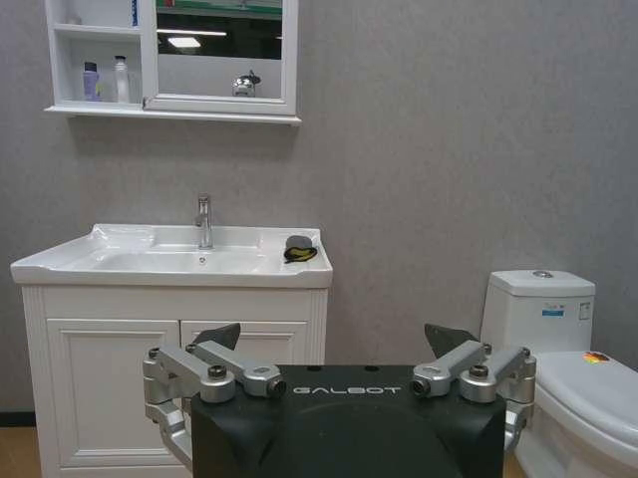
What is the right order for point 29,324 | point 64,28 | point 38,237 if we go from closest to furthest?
point 29,324, point 64,28, point 38,237

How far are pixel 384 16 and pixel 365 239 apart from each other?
29.89 inches

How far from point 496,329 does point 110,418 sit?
4.152 feet

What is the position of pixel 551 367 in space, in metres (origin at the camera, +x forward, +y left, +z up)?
(1.236, -0.765, -0.407)

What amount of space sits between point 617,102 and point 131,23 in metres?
1.690

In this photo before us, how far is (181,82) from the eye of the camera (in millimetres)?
1209

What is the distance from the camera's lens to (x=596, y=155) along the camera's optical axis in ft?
4.638

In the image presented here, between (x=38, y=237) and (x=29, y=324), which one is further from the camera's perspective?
(x=38, y=237)

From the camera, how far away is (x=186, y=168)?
1.345 m

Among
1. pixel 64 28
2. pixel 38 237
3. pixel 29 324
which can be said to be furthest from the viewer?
pixel 38 237

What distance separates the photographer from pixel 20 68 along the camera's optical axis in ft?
4.093

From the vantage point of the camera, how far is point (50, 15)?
113.8 cm

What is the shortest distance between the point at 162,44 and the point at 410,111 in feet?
2.713

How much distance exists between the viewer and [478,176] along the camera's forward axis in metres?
1.408

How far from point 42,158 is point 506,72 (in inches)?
63.81

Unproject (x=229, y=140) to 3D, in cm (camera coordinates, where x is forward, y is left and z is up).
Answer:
(133.5, 28.7, 34.6)

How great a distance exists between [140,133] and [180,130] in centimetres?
13.7

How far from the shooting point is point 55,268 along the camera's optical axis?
3.076ft

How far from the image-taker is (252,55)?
3.946 ft

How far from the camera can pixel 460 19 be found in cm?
129.7

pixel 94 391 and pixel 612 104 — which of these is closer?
pixel 94 391

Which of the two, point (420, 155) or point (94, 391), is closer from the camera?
point (94, 391)

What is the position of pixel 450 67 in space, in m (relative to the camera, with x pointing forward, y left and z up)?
(1.327, -0.469, 0.600)
